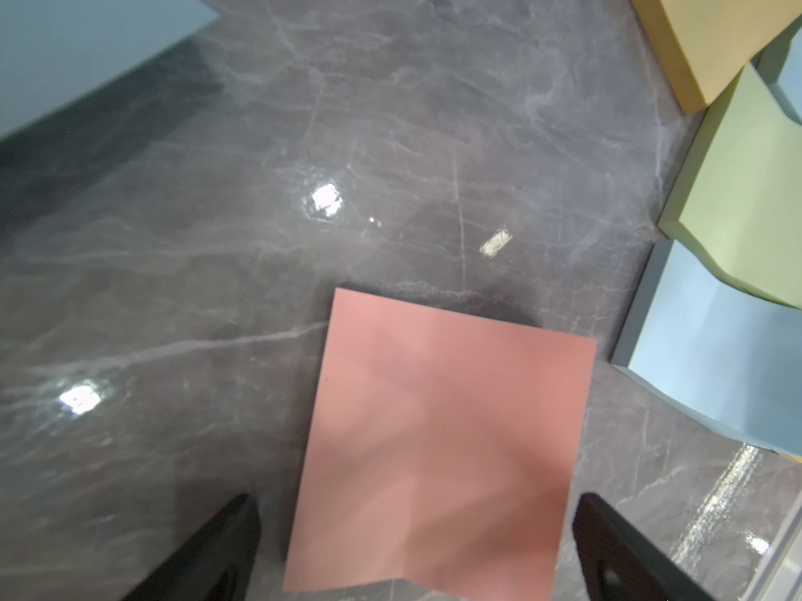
How far does the arm still need to advance before the fingertips are even with the green page located at [770, 188]? Use a full sentence.

In the pointing direction, the distance still to close between the jaws and the green page located at [770, 188] is 97mm.

Can you see if the green page located at [770, 188] is left of the fingertips?

Nope

Work out how far the gripper fingertips are from the pink page located at [448, 411]. Use a full sentence.

Measured from the fingertips, the pink page located at [448, 411] is 26mm away.

How much higher or lower than the tool line is the green page located at [770, 188], as seen by the wrist camera? Use a full sentence.

Relative to where the jaws point in the wrist view, the green page located at [770, 188] is 63mm up.

